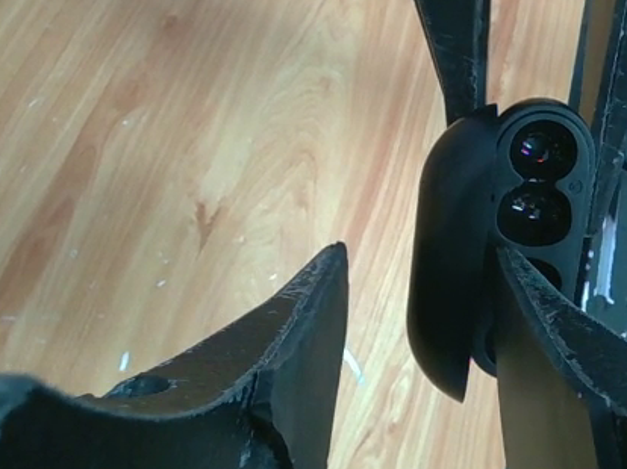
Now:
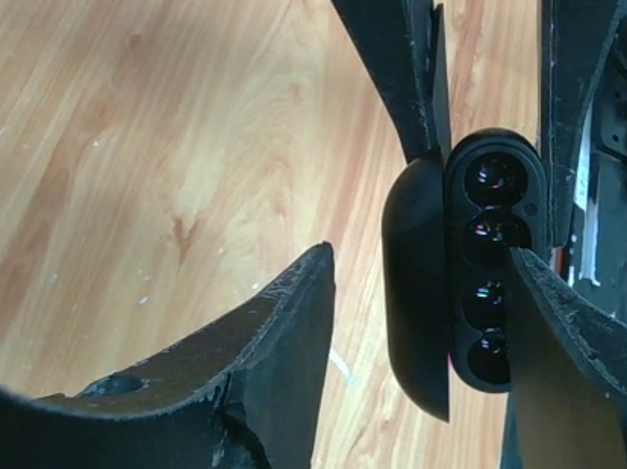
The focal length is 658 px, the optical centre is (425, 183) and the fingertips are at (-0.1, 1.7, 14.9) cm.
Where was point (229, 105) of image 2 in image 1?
[259, 93]
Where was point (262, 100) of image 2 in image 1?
[292, 91]
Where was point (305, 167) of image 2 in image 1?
[330, 162]
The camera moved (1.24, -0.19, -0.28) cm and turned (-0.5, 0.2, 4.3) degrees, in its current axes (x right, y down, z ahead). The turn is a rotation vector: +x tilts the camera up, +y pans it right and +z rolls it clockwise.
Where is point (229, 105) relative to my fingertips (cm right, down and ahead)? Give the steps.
Same point in image 1: (259, 93)
Lens distortion: small
Without the rotation = (259, 93) rotated by (0.5, -0.2, -4.3) degrees = (250, 100)
Disparity in x = 250 - 229 = 21 px
Pixels from centre = 250 - 425 = -175 px
Depth = (focal length * move right - pixels from centre * move ahead) / disparity = (658 * 1.24 - (-175) * (-0.28)) / 21 = (815.92 - 49) / 21 = 766.92 / 21 = 36.5 cm
Right of the camera = (x - centre x) * depth / focal length = (229 - 425) * 36.5 / 658 = -10.9 cm
Down from the camera = (y - centre y) * depth / focal length = (105 - 183) * 36.5 / 658 = -4.3 cm
Offset = (right, down, depth) - fingertips = (-10.9, -4.3, 36.5) - (-0.1, 1.7, 14.9) = (-10.8, -6.0, 21.6) cm
Would the fingertips close on that exact spot? no
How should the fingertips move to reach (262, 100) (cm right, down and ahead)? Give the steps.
Same point in image 1: (292, 91)
Lens distortion: small
Without the rotation = (292, 91) rotated by (0.5, -0.2, -4.3) degrees = (283, 95)
Disparity in x = 283 - 262 = 21 px
Pixels from centre = 283 - 425 = -142 px
Depth = (focal length * move right - pixels from centre * move ahead) / disparity = (658 * 1.24 - (-142) * (-0.28)) / 21 = (815.92 - 39.76) / 21 = 776.16 / 21 = 37.0 cm
Right of the camera = (x - centre x) * depth / focal length = (262 - 425) * 37.0 / 658 = -9.2 cm
Down from the camera = (y - centre y) * depth / focal length = (100 - 183) * 37.0 / 658 = -4.7 cm
Offset = (right, down, depth) - fingertips = (-9.2, -4.7, 37.0) - (-0.1, 1.7, 14.9) = (-9.1, -6.4, 22.1) cm
Would the fingertips close on that exact spot? no
